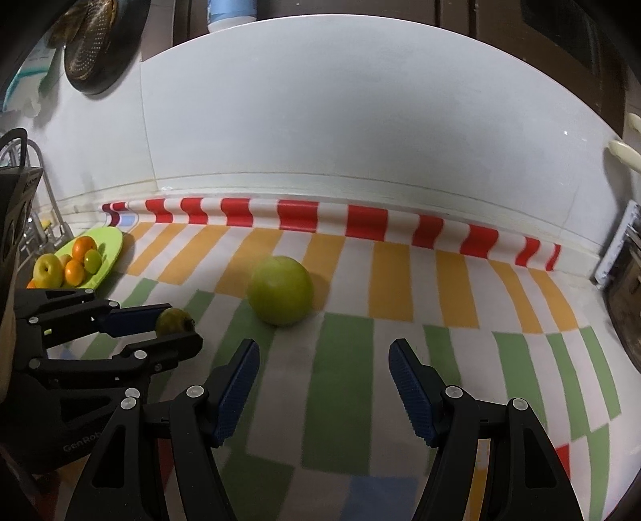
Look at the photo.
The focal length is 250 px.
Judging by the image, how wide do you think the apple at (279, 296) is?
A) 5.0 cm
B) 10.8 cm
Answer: A)
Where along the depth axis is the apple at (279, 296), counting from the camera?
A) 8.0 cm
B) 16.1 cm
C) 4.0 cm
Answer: B)
